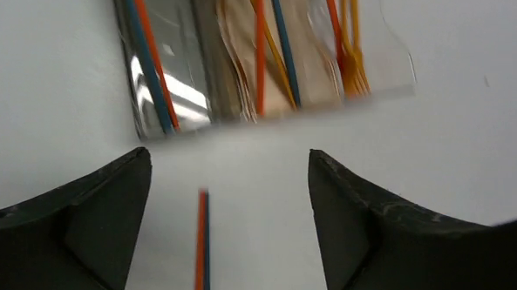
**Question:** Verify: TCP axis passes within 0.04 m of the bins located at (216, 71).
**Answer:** no

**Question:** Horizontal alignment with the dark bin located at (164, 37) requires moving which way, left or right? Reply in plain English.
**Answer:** Should be left.

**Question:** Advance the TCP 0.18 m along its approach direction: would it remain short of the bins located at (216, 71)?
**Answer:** no

